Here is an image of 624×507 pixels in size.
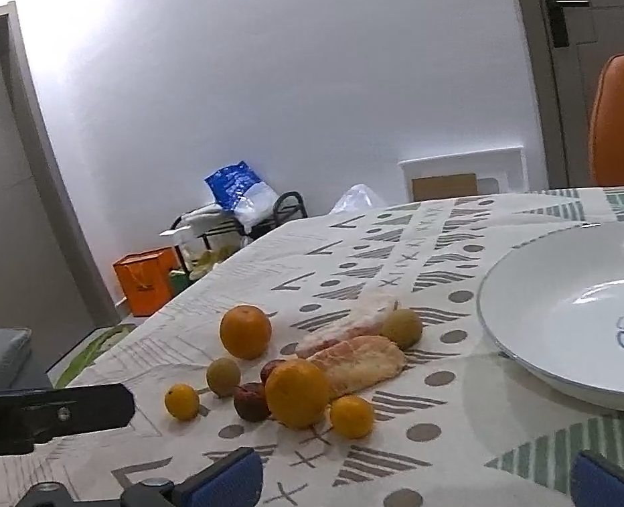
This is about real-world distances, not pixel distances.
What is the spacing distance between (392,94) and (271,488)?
173.6cm

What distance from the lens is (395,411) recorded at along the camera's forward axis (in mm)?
269

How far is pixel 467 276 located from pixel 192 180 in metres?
2.16

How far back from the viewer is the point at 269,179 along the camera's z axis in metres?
2.19

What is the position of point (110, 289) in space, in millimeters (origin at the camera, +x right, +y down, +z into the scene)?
(-1217, 174, 2823)

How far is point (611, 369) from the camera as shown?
232 millimetres

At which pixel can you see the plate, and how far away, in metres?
[602, 293], 0.299 metres

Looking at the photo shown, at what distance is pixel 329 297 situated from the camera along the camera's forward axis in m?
0.43

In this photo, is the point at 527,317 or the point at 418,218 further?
the point at 418,218

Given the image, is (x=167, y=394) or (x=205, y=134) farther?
(x=205, y=134)

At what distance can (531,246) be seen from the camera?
12.95 inches

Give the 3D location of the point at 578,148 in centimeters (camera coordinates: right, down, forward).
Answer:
(89.3, -39.5, 153.0)

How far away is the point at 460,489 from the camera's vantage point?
20.0 cm

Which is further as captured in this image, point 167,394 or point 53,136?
point 53,136

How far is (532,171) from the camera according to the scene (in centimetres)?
165.1

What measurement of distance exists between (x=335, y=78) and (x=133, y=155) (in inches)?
47.28

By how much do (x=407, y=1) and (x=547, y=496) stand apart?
5.846 ft

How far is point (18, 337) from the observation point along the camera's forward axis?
1427mm
